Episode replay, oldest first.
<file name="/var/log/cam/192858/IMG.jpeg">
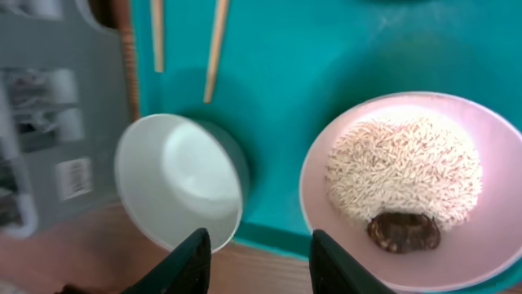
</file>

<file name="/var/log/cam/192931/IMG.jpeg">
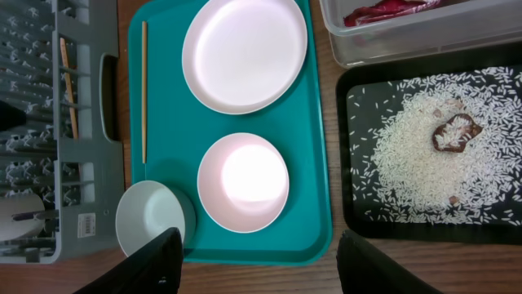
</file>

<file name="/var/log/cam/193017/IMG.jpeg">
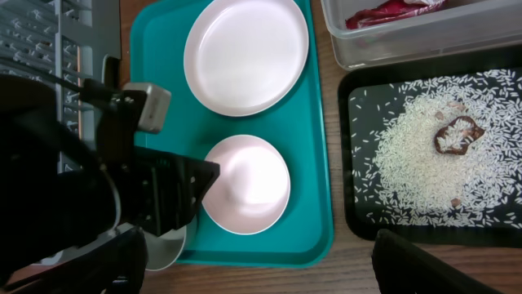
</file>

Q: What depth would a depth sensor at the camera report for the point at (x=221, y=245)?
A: 37.6 cm
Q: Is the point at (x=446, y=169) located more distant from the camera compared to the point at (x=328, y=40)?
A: No
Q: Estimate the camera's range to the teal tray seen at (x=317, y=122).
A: 34.0 cm
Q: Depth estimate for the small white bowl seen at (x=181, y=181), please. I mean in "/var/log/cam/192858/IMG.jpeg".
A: 26.2 cm
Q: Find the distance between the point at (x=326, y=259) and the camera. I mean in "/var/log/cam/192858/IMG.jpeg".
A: 7.3 cm
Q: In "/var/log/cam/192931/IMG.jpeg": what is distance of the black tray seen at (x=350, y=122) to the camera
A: 32.8 cm
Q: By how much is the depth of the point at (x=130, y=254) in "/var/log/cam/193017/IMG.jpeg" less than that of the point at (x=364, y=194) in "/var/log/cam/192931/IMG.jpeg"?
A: 23.2 cm
